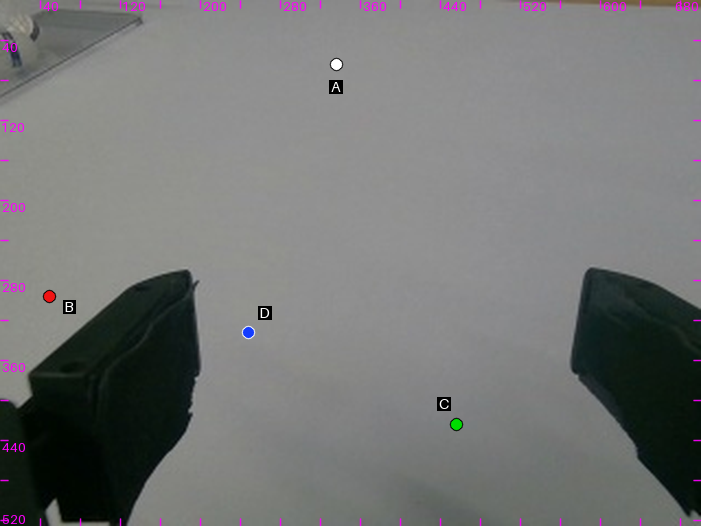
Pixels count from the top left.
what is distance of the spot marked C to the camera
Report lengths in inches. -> Around 5.7 in
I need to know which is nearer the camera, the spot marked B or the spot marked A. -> The spot marked B
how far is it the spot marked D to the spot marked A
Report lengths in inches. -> Around 8.9 in
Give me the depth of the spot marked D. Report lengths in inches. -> Around 7.0 in
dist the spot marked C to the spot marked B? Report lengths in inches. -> Around 6.9 in
